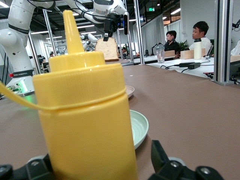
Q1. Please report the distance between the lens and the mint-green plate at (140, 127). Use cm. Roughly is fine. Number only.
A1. 31

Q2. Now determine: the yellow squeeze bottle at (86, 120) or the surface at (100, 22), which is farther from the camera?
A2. surface at (100, 22)

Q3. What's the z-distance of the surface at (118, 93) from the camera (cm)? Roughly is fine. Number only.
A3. 9

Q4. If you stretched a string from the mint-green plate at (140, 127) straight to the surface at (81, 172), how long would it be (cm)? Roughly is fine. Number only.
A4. 23

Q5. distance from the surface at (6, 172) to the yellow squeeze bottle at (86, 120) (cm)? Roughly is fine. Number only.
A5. 7

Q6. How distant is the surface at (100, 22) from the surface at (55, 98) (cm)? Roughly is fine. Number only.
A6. 82

